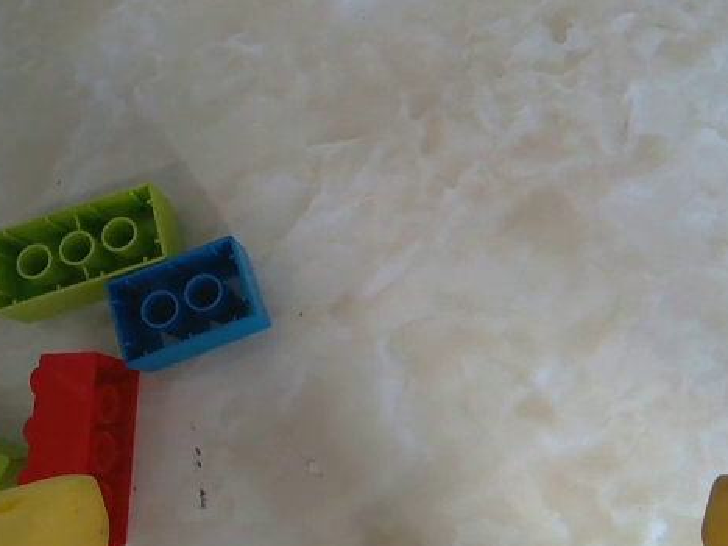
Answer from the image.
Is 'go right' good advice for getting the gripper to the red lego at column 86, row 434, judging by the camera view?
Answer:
no
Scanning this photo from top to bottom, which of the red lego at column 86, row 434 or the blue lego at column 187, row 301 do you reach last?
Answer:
the red lego
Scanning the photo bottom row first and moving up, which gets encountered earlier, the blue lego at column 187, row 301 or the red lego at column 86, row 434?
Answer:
the red lego
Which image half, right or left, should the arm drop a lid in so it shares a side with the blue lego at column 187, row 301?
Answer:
left
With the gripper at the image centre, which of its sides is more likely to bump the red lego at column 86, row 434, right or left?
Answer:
left
